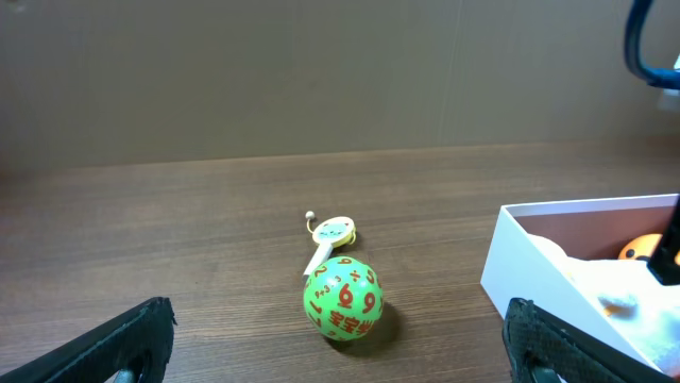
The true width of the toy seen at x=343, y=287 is 6.2 cm.
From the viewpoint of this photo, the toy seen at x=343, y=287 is 25.8 cm away.
